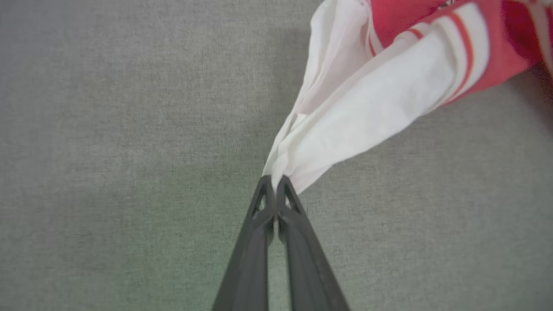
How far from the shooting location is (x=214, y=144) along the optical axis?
16.4 centimetres

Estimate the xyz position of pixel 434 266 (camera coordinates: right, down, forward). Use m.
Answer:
(0.116, 0.084, 0.149)

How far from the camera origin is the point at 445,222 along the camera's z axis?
0.154 meters

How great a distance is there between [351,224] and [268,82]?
12.8 cm

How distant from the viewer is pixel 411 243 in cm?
15.1

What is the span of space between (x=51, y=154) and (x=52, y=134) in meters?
0.018

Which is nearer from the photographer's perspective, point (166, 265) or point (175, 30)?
point (166, 265)

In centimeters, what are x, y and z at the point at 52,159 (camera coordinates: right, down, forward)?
(-18.2, 0.7, 16.3)

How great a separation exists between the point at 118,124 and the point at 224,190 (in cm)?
10.4

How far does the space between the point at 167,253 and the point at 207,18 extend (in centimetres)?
20.3

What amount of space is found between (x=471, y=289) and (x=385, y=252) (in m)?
0.073

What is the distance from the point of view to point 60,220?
15.4cm

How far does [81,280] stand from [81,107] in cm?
13.8

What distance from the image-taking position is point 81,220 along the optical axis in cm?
15.5

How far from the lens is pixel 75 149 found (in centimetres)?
16.5

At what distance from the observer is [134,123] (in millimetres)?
168

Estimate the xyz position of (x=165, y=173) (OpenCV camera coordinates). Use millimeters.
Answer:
(-84, 17, 159)

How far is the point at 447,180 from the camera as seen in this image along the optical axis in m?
0.159

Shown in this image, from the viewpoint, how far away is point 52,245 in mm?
150

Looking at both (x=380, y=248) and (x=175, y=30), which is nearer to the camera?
(x=380, y=248)
